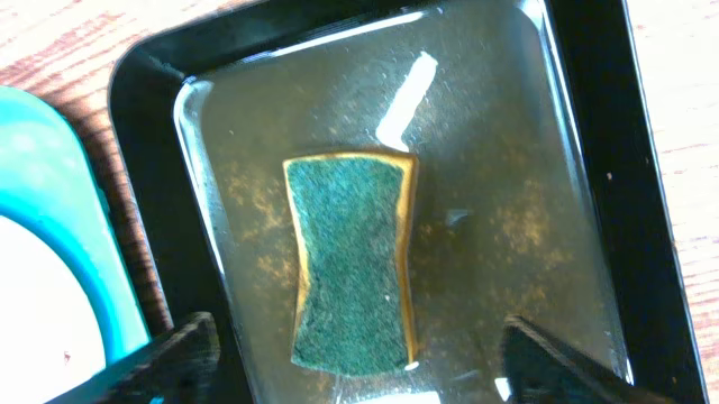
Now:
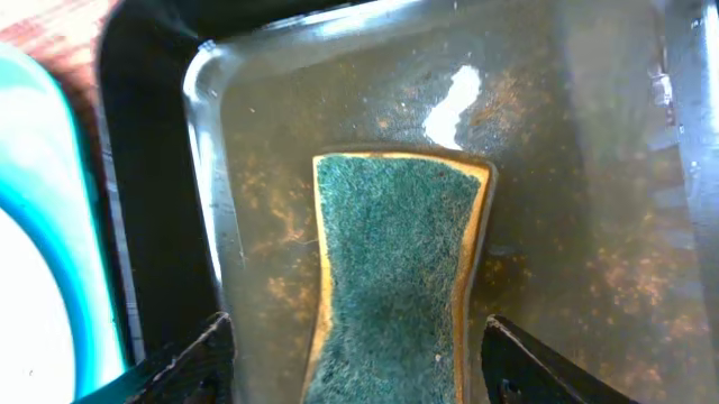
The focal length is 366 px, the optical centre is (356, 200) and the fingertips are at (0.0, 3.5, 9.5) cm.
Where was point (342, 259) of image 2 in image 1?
[312, 235]
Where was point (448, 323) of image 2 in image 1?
[393, 273]
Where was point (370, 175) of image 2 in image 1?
[326, 172]
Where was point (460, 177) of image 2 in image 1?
[388, 168]
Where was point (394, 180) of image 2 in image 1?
[343, 174]
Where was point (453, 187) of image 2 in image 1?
[384, 176]
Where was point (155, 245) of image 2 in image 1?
[168, 240]
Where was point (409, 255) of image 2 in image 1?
[359, 227]
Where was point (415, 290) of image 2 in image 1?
[365, 251]
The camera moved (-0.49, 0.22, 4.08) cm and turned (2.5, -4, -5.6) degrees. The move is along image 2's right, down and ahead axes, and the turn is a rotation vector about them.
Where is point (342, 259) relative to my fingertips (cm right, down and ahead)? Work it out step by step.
Match in image 1: (312, 235)
Lens distortion: small
Corrected for the turn = (312, 235) rotated by (-2.5, 4, 5.6) degrees = (334, 248)
Parallax in y = 248 − 259 = -11 px
Pixels from centre = 248 − 200 = 48 px
Depth = (focal length × move down − pixels from centre × move ahead) ÷ parallax = (366 × 0.22 − 48 × 4.08) ÷ (-11) = (80.52 − 195.84) ÷ (-11) = -115.32 ÷ (-11) = 10.5 cm
Right of the camera = (x − centre x) × depth ÷ focal length = (342 − 356) × 10.5 ÷ 366 = -0.4 cm
Down from the camera = (y − centre y) × depth ÷ focal length = (259 − 200) × 10.5 ÷ 366 = 1.7 cm
From the fingertips = (right, down, depth) − fingertips = (-0.4, 1.7, 10.5) − (0.0, 3.5, 9.5) = (-0.4, -1.8, 1.0) cm
Is that point where the fingertips would close? no
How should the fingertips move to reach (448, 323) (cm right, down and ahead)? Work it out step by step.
Match in image 1: (393, 273)
Lens distortion: small
Corrected for the turn = (393, 273) rotated by (-2.5, 4, 5.6) degrees = (411, 295)
Parallax in x = 411 − 448 = -37 px
Pixels from centre = 411 − 356 = 55 px
Depth = (focal length × move right − pixels from centre × move ahead) ÷ parallax = (366 × (-0.49) − 55 × 4.08) ÷ (-37) = (-179.34 − 224.4) ÷ (-37) = -403.74 ÷ (-37) = 10.9 cm
Right of the camera = (x − centre x) × depth ÷ focal length = (448 − 356) × 10.9 ÷ 366 = 2.7 cm
Down from the camera = (y − centre y) × depth ÷ focal length = (323 − 200) × 10.9 ÷ 366 = 3.7 cm
From the fingertips = (right, down, depth) − fingertips = (2.7, 3.7, 10.9) − (0.0, 3.5, 9.5) = (2.7, 0.2, 1.4) cm
Is that point where the fingertips would close? maybe
